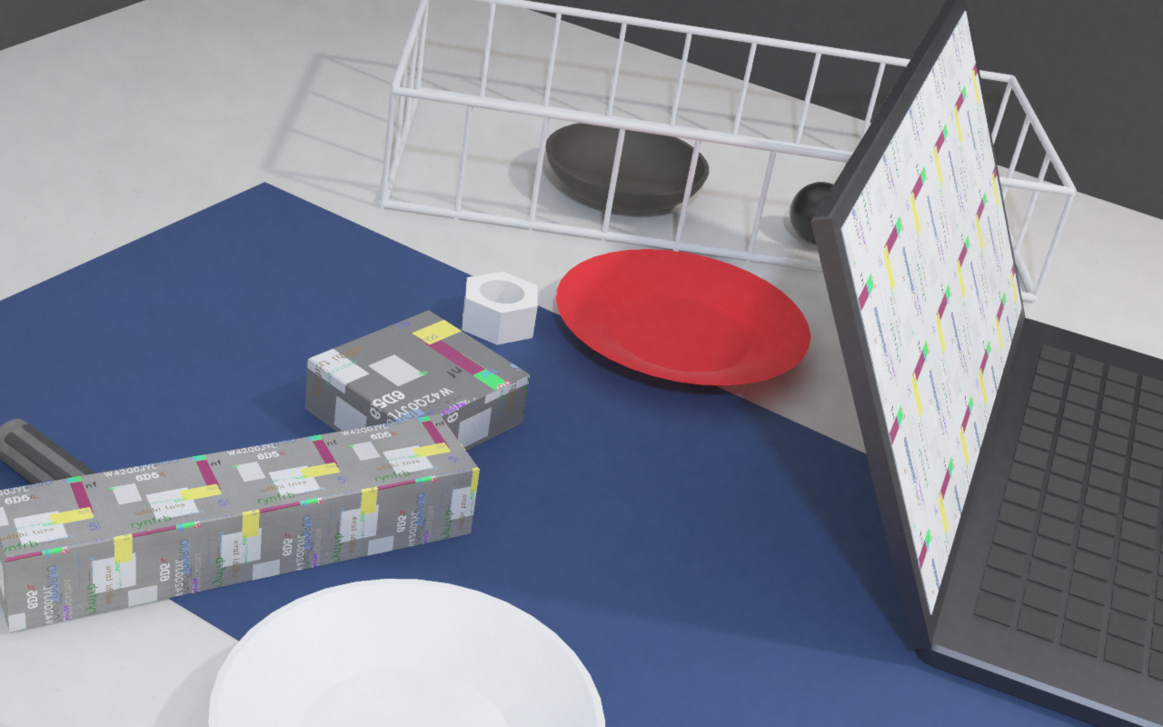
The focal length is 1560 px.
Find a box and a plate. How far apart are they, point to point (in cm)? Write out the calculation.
Box: at (228, 518), depth ≈ 62.6 cm
Plate: at (683, 317), depth ≈ 88.0 cm
Difference across the image ≈ 21.8 cm
Depth difference = 88.0 − 62.6 = 25.4 cm
Total distance = √(difference across the image² + depth difference²) = √(21.8² + 25.4²) = 33.5 cm
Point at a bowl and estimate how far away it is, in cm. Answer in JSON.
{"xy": [637, 166], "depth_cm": 103.7}
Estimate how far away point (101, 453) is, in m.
0.707
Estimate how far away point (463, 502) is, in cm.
68.4
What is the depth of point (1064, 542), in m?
0.738
